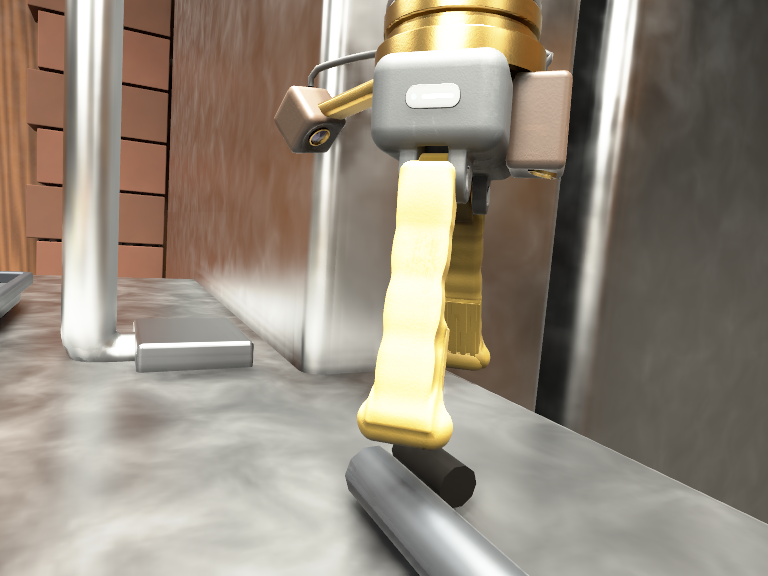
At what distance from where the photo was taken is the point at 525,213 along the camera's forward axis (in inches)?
17.68

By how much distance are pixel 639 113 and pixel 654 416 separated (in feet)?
1.161

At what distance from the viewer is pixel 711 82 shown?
0.589 meters

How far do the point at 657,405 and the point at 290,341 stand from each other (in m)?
0.470

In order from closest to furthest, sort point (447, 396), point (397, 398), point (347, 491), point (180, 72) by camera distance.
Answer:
point (397, 398), point (347, 491), point (447, 396), point (180, 72)

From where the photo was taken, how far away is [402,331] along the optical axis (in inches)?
6.60

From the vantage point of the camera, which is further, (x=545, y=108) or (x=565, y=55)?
(x=565, y=55)

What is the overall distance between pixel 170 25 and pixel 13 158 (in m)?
0.823

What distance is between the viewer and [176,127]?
1.260 metres

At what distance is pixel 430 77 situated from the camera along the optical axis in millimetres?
173

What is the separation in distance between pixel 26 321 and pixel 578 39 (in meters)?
0.631

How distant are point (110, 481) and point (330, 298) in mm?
196

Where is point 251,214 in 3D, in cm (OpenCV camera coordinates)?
(-13.8, -7.6, 53.3)

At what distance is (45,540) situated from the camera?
0.166 m

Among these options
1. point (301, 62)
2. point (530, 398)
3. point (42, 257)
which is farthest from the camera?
point (42, 257)

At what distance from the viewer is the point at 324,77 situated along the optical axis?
35.9 cm

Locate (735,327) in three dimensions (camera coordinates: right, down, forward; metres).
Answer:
(0.464, 0.052, 0.677)

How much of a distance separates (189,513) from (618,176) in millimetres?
517

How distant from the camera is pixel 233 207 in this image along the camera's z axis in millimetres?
617

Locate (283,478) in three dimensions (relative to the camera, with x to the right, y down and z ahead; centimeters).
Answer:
(-4.3, 8.1, 21.9)

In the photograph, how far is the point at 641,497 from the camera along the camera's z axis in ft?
0.744

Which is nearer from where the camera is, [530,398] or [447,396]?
[447,396]

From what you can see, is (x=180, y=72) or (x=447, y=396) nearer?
(x=447, y=396)
